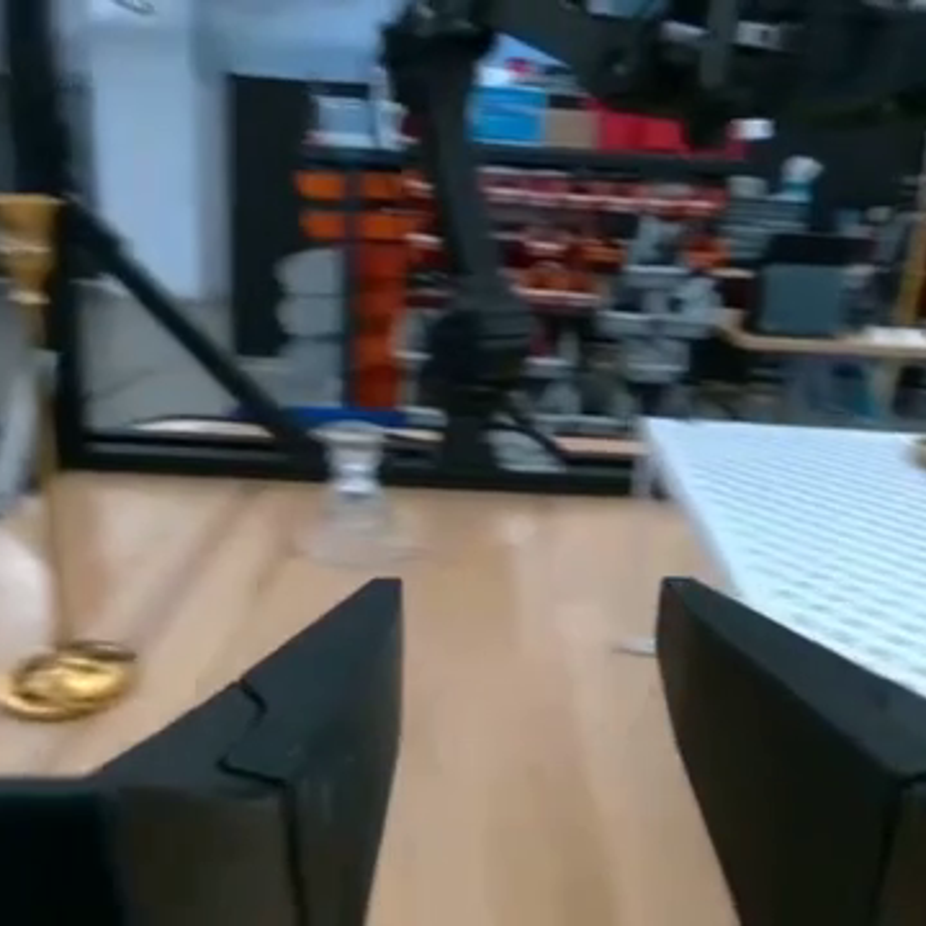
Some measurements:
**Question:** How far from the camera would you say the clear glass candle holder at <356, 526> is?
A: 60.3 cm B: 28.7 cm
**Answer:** A

